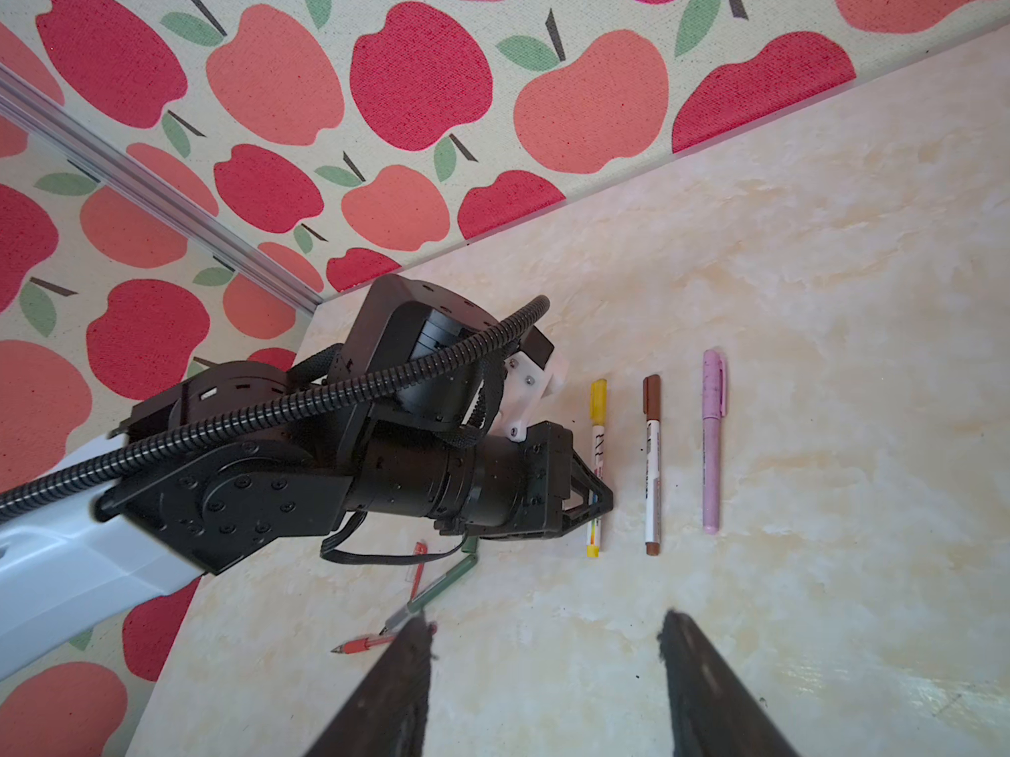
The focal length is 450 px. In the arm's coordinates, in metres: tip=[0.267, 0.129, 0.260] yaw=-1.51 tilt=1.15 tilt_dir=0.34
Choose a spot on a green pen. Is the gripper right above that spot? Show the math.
Green pen: at (456, 573)
Spot straight below the gripper: (757, 682)
Offset right in the image ≈ -0.239 m
Offset up in the image ≈ 0.087 m
Image right, in the arm's axes = (cos(yaw), sin(yaw)) = (cos(-1.51), sin(-1.51)) = (0.061, -0.998)
Image up, in the arm's axes = (-sin(yaw), cos(yaw)) = (0.998, 0.061)
Move = offset right × image right + offset up × image up = -0.239 × (0.061, -0.998) + 0.087 × (0.998, 0.061) = (0.072, 0.244) m
Goal = tip + move = (0.267, 0.129) + (0.072, 0.244) = (0.339, 0.373) m
Length of the move = √(0.072² + 0.244²) = 0.254 m
Lined up (within 0.02 m)? 0.254 ≥ 0.02, so no
